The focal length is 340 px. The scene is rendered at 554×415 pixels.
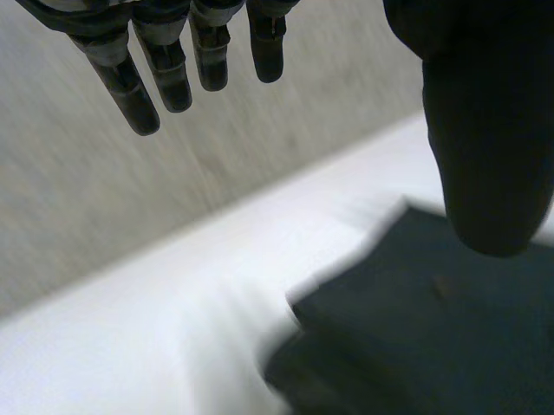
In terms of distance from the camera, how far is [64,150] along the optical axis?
0.569 m

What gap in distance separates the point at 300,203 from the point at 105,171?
0.355m

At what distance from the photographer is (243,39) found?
65.0cm

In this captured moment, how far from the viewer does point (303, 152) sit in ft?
2.507

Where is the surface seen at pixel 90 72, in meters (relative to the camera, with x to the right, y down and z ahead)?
(-0.307, -0.223, 0.559)

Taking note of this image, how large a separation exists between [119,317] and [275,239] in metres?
0.258

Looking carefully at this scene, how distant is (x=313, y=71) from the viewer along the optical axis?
28.67 inches

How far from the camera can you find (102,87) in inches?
22.50

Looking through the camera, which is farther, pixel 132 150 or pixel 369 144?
pixel 369 144

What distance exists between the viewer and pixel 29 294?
23.50 inches

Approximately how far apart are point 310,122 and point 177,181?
0.315 metres

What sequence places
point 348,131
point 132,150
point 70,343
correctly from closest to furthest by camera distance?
1. point 70,343
2. point 132,150
3. point 348,131

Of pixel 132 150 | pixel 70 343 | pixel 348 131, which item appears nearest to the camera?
pixel 70 343

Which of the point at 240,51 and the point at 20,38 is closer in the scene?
the point at 20,38

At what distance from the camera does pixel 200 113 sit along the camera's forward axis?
2.132ft

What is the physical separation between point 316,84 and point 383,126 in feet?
0.711

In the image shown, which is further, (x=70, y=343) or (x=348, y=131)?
(x=348, y=131)

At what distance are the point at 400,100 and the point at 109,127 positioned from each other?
663 millimetres

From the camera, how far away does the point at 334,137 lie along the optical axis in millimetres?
788

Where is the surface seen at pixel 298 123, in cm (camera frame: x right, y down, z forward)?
(4.7, -18.3, 74.2)

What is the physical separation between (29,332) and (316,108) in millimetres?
669

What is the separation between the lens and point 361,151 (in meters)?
0.779

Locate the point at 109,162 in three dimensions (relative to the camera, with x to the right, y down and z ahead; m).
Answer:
(-0.297, -0.080, 0.603)
